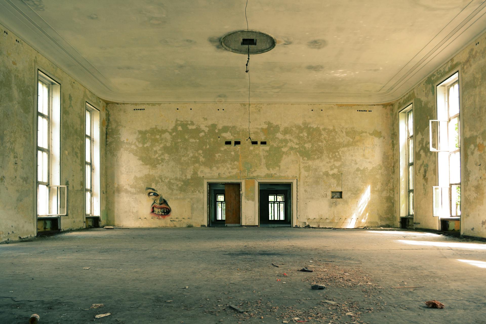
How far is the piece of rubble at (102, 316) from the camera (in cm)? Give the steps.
Edges: (94, 317), (110, 314)
Actual span ≈ 11.4 cm
Span in pixels = sqrt((110 - 94)^2 + (317 - 314)^2) = 16 px
Focal length ≈ 370 px
Distance from the camera = focal length * actual span / span in pixels = 370 * 11.4 / 16 = 263.6 cm
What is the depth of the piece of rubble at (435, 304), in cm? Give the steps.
Edges: (425, 303), (444, 304)
Actual span ≈ 14.5 cm
Span in pixels = sqrt((444 - 425)^2 + (304 - 303)^2) = 19 px
Distance from the camera = focal length * actual span / span in pixels = 370 * 14.5 / 19 = 282.4 cm
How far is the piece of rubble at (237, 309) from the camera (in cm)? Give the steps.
Edges: (228, 304), (243, 312)
Actual span ≈ 13.0 cm
Span in pixels = sqrt((243 - 228)^2 + (312 - 304)^2) = 17 px
Distance from the camera = focal length * actual span / span in pixels = 370 * 13.0 / 17 = 282.9 cm
